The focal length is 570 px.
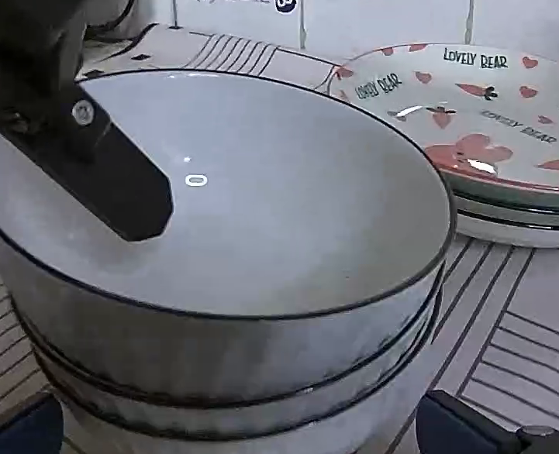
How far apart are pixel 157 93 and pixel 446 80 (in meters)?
0.222

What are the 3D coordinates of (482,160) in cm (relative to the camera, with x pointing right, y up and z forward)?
(10.0, 3.3, 27.3)

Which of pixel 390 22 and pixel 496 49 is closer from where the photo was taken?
pixel 496 49

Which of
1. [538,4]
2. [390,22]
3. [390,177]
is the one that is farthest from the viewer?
[390,22]

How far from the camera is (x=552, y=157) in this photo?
273 millimetres

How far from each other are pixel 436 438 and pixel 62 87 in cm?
10.4

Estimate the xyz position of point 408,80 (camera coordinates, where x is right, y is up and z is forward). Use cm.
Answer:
(7.9, 8.9, 33.9)

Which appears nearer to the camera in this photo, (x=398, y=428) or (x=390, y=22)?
(x=398, y=428)

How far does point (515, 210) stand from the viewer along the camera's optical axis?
0.704ft

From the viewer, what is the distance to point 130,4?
20.96 inches

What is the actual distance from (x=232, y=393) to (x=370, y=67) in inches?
10.47

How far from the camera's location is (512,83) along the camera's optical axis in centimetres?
33.7

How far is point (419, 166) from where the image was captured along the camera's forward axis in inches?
6.16

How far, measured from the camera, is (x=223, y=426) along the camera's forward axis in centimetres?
10.6

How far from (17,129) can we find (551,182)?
23.1cm

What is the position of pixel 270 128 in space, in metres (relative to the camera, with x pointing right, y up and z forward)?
(-0.003, 0.031, 0.184)

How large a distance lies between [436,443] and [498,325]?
104mm

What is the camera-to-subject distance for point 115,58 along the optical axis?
47.1 cm

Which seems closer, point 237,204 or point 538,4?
point 237,204

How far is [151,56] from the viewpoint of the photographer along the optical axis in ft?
1.530

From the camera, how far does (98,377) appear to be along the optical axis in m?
0.105

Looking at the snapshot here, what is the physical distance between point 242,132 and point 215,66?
0.279 m

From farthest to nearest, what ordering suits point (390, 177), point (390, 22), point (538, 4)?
point (390, 22) > point (538, 4) > point (390, 177)
